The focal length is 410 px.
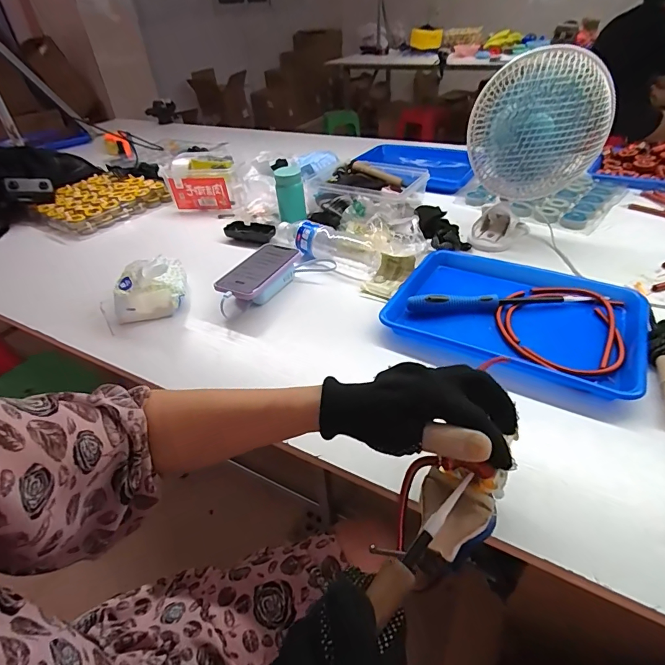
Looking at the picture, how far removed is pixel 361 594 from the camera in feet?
0.845

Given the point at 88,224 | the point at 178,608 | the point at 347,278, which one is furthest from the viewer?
the point at 88,224

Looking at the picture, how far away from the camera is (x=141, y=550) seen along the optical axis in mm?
1139

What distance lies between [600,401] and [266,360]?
43.8 cm

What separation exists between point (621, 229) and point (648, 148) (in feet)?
1.480

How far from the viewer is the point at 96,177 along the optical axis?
111.4 centimetres

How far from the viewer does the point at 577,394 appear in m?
0.496

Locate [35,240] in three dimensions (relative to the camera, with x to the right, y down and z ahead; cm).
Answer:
(-67.9, -21.1, 92.3)

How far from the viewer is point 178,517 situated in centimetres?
117.9

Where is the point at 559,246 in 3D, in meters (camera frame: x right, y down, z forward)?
(0.442, -0.168, 0.802)

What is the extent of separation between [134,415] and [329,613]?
20.0 centimetres

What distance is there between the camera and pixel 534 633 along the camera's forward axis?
700 mm

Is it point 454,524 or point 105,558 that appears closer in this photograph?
point 454,524

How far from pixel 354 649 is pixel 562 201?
38.25 inches

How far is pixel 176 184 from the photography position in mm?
976

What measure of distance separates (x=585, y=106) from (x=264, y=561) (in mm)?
782

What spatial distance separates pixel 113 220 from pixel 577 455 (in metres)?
1.013

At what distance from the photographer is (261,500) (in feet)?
3.942

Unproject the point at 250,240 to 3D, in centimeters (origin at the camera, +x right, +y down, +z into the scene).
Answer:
(-18.0, -19.9, 88.0)

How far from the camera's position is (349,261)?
2.518 feet

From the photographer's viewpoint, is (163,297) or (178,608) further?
(163,297)

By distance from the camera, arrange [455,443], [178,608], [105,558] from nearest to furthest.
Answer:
[455,443], [178,608], [105,558]

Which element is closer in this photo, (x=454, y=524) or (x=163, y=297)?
(x=454, y=524)
